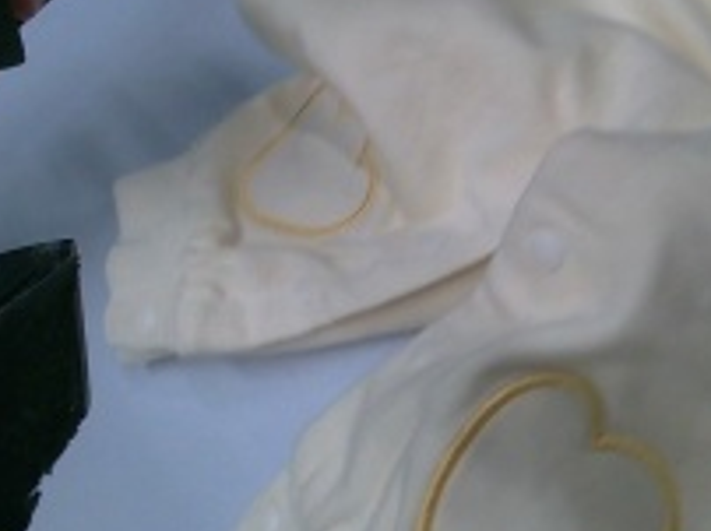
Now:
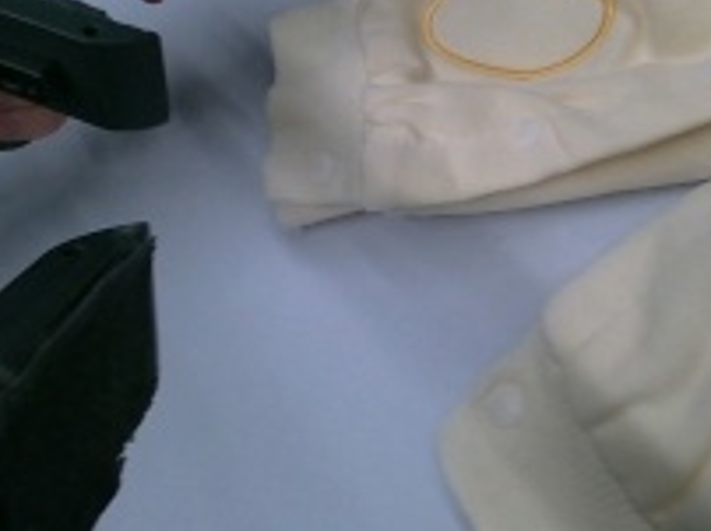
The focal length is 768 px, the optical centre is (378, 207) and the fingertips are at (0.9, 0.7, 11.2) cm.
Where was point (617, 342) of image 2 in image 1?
[330, 476]
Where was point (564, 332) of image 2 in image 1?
[302, 465]
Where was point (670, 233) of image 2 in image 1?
[371, 387]
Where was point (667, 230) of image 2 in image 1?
[371, 384]
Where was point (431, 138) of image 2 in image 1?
[231, 295]
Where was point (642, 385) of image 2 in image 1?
[339, 511]
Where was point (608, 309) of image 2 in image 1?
[330, 448]
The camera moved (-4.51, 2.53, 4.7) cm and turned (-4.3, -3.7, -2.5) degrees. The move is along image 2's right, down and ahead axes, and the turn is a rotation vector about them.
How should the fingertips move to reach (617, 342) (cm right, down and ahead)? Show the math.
Match in image 1: (330, 476)
Lens distortion: small
Without the rotation = (330, 476) rotated by (4.3, 3.7, 2.5) degrees = (370, 411)
Shift in x = 370 − 617 = -247 px
Pixels from centre = 370 − 378 = -8 px
Depth = (focal length × move right − pixels from centre × move ahead) / shift = (768 × (-4.51) − (-8) × 4.7) / (-247) = (-3463.68 − (-37.6)) / (-247) = -3426.08 / (-247) = 13.9 cm
Right of the camera = (x − centre x) × depth / focal length = (617 − 378) × 13.9 / 768 = 4.3 cm
Down from the camera = (y − centre y) × depth / focal length = (342 − 207) × 13.9 / 768 = 2.4 cm
Offset = (right, down, depth) − fingertips = (4.3, 2.4, 13.9) − (0.9, 0.7, 11.2) = (3.4, 1.7, 2.7) cm
Would the fingertips close on that exact spot? no
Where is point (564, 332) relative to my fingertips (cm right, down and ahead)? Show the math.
Match in image 1: (302, 465)
Lens distortion: small
Without the rotation = (302, 465) rotated by (4.3, 3.7, 2.5) degrees = (343, 399)
Shift in x = 343 − 564 = -221 px
Pixels from centre = 343 − 378 = -35 px
Depth = (focal length × move right − pixels from centre × move ahead) / shift = (768 × (-4.51) − (-35) × 4.7) / (-221) = (-3463.68 − (-164.5)) / (-221) = -3299.18 / (-221) = 14.9 cm
Right of the camera = (x − centre x) × depth / focal length = (564 − 378) × 14.9 / 768 = 3.6 cm
Down from the camera = (y − centre y) × depth / focal length = (332 − 207) × 14.9 / 768 = 2.4 cm
Offset = (right, down, depth) − fingertips = (3.6, 2.4, 14.9) − (0.9, 0.7, 11.2) = (2.7, 1.7, 3.7) cm
Would the fingertips close on that exact spot? no
